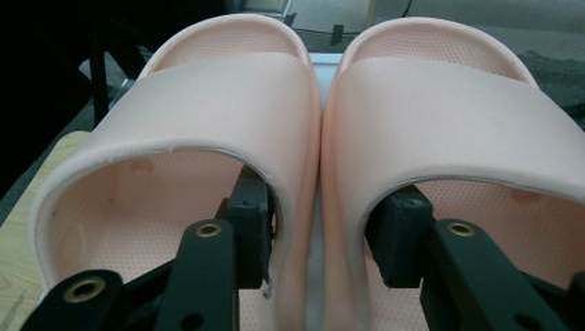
The distance from the camera to the spot at (311, 36) is 1.4 meters.
The real-world distance between the spot at (340, 47) and the spot at (333, 33) is approximately 0.1 meters.
The depth of the spot at (340, 47) is 1.3 meters.
Of the spot at (411, 261) and the spot at (51, 137), the one nearer the lens is the spot at (411, 261).
In camera coordinates, the spot at (333, 33) has a depth of 1.4 meters.
A string stretched from the spot at (411, 261) to the spot at (51, 137) would measure 1.5 meters.
